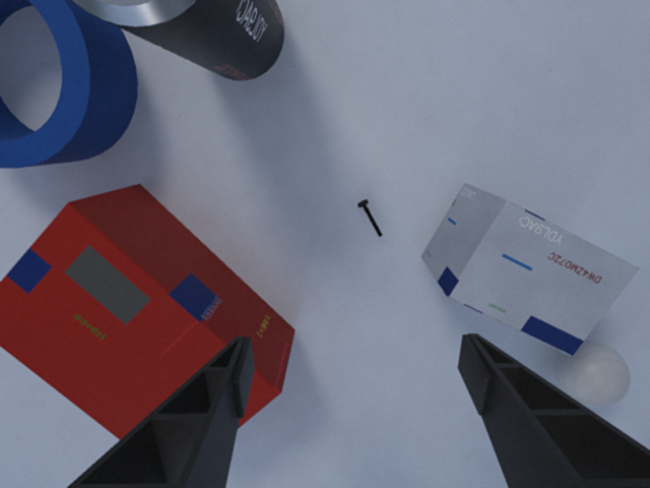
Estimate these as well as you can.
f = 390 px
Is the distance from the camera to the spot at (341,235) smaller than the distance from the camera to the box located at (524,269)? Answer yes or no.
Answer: no
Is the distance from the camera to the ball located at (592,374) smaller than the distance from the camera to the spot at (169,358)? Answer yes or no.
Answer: no
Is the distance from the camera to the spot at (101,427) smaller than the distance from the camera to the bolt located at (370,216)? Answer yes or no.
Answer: no
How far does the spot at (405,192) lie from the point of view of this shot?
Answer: 25.3 cm
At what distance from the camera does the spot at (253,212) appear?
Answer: 26.0 cm
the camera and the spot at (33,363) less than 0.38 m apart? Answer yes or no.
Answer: yes
